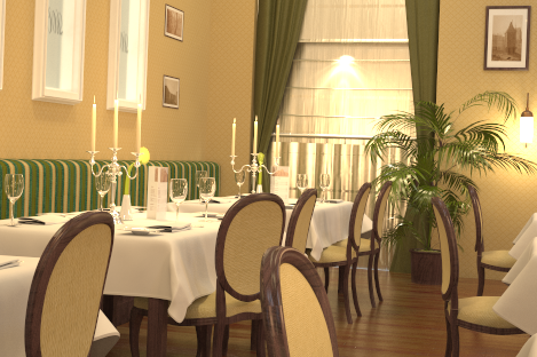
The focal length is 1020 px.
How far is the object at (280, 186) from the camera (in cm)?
778.5
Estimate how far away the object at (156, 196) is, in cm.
530.3
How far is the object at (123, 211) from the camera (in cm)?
570.4
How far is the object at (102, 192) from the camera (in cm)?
551.1
